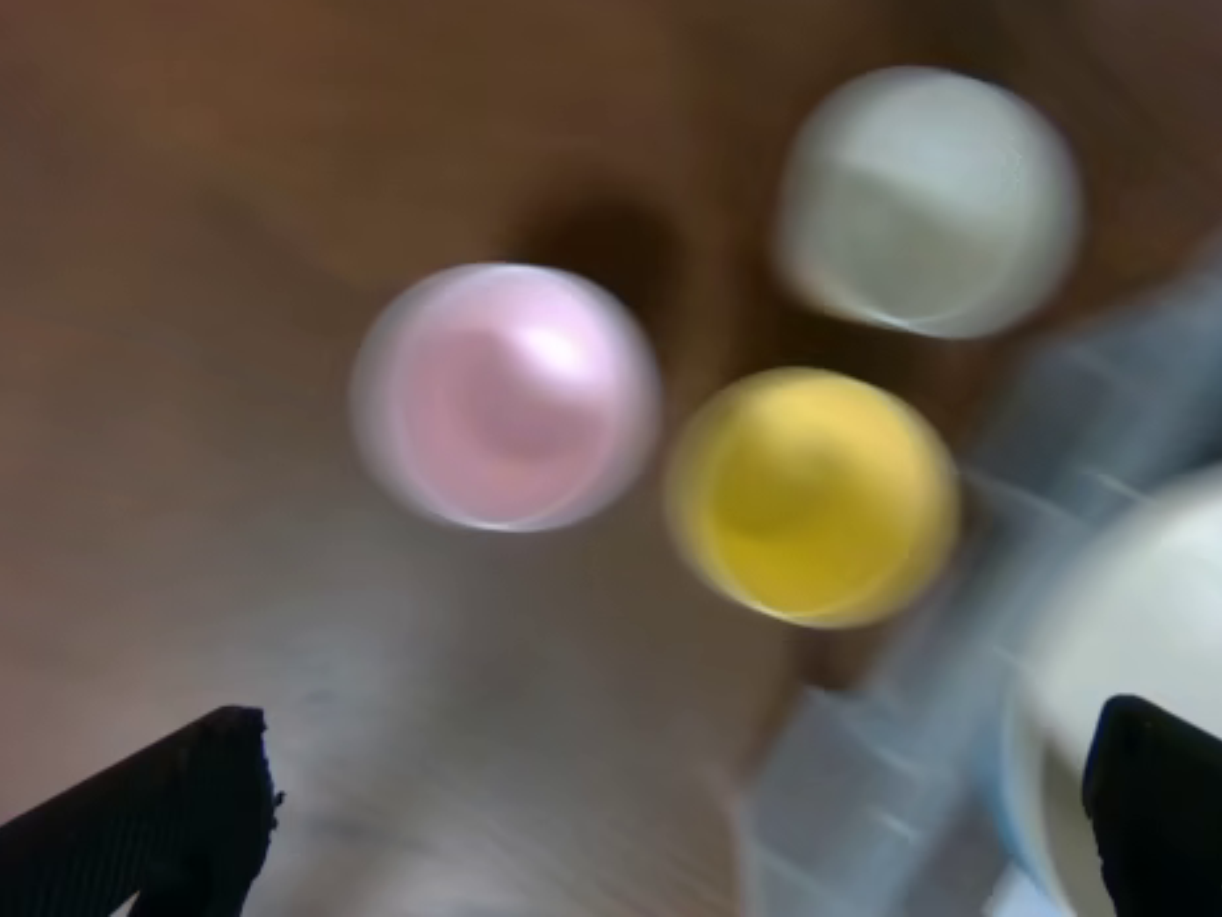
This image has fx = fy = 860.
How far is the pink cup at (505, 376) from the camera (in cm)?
25.2
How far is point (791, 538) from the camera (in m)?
0.28
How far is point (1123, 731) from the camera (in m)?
0.09
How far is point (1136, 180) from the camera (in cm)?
34.9
